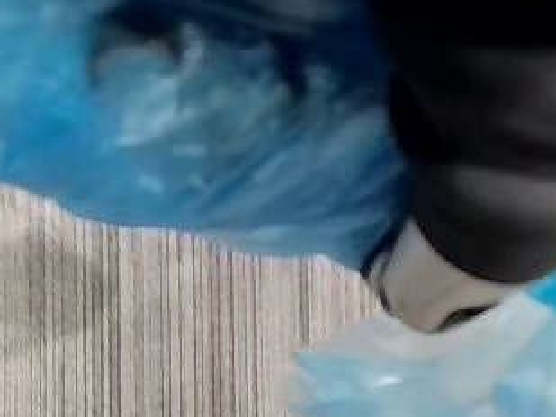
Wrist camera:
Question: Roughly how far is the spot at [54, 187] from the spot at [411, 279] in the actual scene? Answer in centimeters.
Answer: 7.0

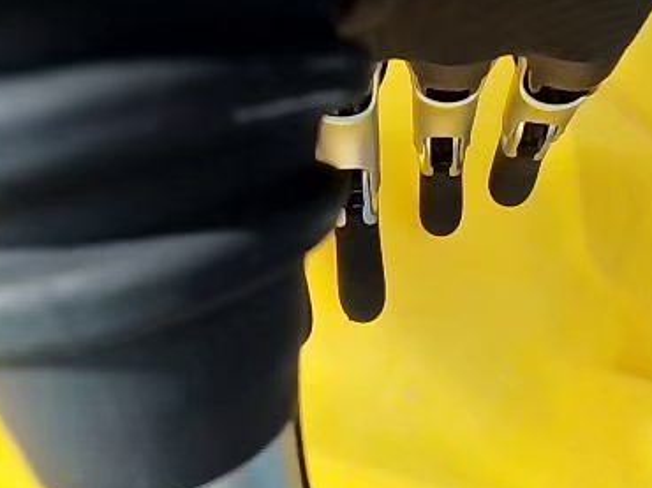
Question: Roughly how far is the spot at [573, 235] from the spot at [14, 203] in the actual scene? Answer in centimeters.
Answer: 24.4

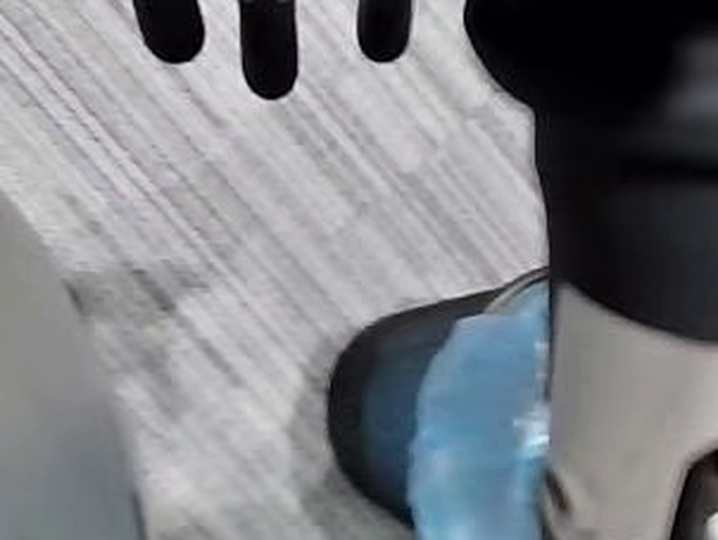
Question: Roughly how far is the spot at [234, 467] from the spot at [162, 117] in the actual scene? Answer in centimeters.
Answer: 28.6

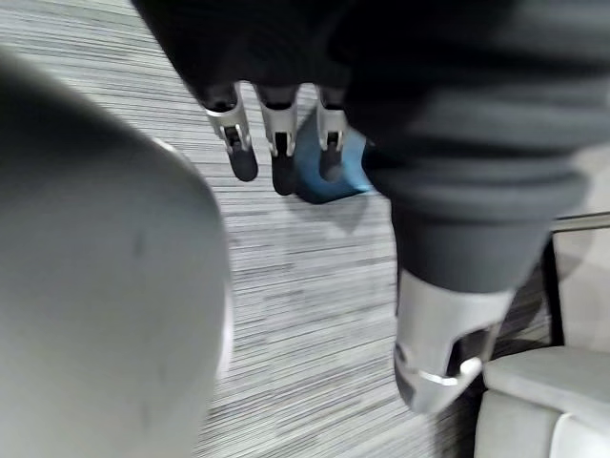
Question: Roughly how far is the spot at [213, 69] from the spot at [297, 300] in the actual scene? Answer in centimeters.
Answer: 61.1

